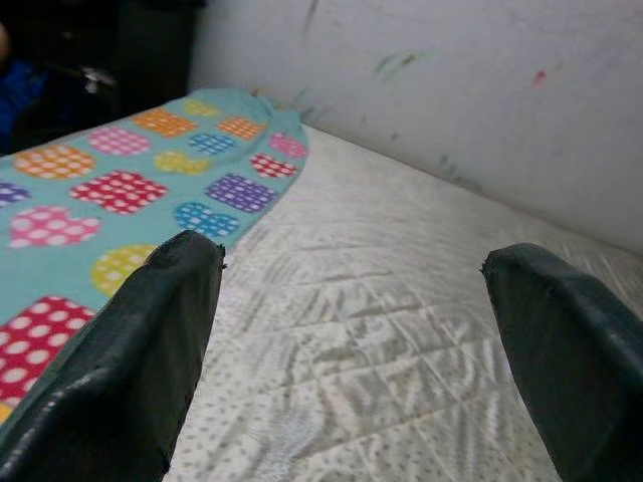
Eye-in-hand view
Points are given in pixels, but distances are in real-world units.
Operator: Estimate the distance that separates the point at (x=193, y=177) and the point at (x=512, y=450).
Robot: 78.0 centimetres
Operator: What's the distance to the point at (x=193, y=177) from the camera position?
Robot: 90.7 centimetres
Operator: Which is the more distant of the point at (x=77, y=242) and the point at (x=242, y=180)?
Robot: The point at (x=242, y=180)
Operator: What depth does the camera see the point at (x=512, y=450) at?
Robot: 56.0 centimetres
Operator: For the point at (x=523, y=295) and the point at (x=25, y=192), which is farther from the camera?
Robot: The point at (x=25, y=192)
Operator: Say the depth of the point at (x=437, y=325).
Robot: 73.5 centimetres
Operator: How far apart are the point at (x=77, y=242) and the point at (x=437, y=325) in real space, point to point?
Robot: 62.6 centimetres
